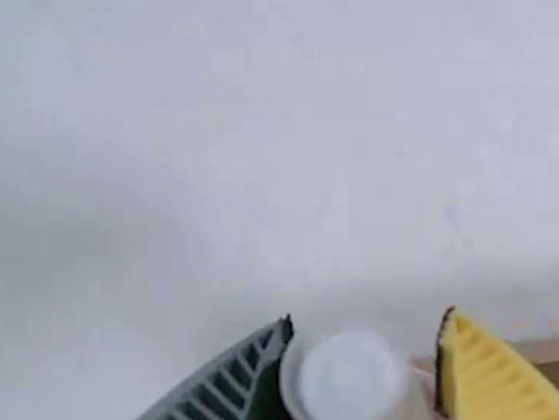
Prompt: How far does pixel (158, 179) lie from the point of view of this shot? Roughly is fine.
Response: Approx. 0.22 m.

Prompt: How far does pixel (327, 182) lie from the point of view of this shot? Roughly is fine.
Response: Approx. 0.22 m.

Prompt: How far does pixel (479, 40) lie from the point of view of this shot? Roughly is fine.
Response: Approx. 0.22 m.

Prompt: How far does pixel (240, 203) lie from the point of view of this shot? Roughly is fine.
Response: Approx. 0.22 m.

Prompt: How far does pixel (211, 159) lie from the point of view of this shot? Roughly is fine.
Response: Approx. 0.22 m.

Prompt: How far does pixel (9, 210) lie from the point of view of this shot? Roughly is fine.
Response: Approx. 0.22 m.

